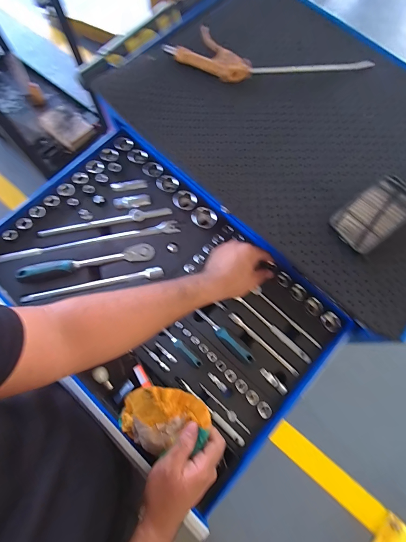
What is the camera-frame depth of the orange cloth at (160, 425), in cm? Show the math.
Opposite edges: (119, 421), (211, 421)
Physical span across the view ~ 13.3 cm
Span in pixels = 211 - 119 = 92 px
Focal length ~ 280 px
Depth = focal length * physical span / span in pixels = 280 * 13.3 / 92 = 40.5 cm
